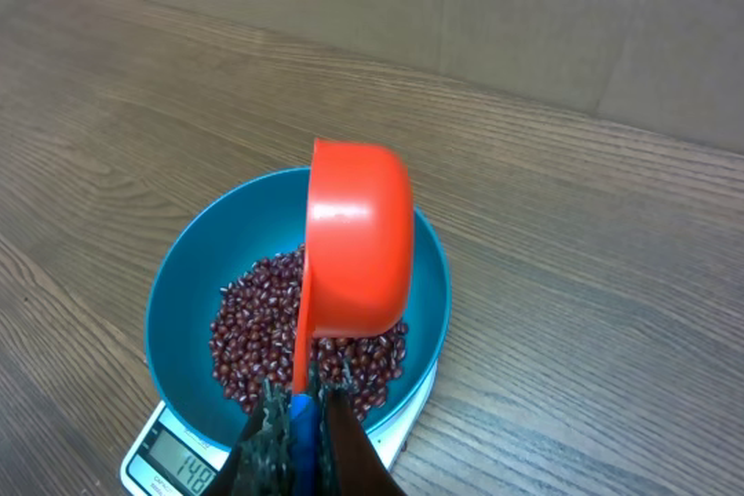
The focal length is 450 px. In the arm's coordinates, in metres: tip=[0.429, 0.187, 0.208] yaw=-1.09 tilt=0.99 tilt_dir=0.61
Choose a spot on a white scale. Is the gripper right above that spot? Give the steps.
White scale: pixel (171, 466)
Where the gripper would land: (383, 482)
Gap right in the image ~ -0.136 m
Gap up in the image ~ 0.009 m
Image right, in the arm's axes = (cos(yaw), sin(yaw)) = (cos(-1.09), sin(-1.09)) = (0.462, -0.887)
Image up, in the arm's axes = (-sin(yaw), cos(yaw)) = (0.887, 0.462)
Move = gap right * image right + gap up * image up = -0.136 * (0.462, -0.887) + 0.009 * (0.887, 0.462) = (-0.055, 0.125) m
Target = tip + move = (0.429, 0.187) + (-0.055, 0.125) = (0.374, 0.312) m
Length of the move = sqrt((-0.055)**2 + 0.125**2) = 0.137 m
Lined up (within 0.02 m)? 0.137 >= 0.02, so no
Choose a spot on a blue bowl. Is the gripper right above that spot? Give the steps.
Blue bowl: pixel (247, 228)
Where the gripper would land: (383, 482)
Gap right in the image ~ -0.076 m
Gap up in the image ~ 0.148 m
Image right, in the arm's axes = (cos(yaw), sin(yaw)) = (cos(-1.09), sin(-1.09)) = (0.462, -0.887)
Image up, in the arm's axes = (-sin(yaw), cos(yaw)) = (0.887, 0.462)
Move = gap right * image right + gap up * image up = -0.076 * (0.462, -0.887) + 0.148 * (0.887, 0.462) = (0.096, 0.136) m
Target = tip + move = (0.429, 0.187) + (0.096, 0.136) = (0.525, 0.323) m
Length of the move = sqrt(0.096**2 + 0.136**2) = 0.166 m
Lined up (within 0.02 m)? 0.166 >= 0.02, so no
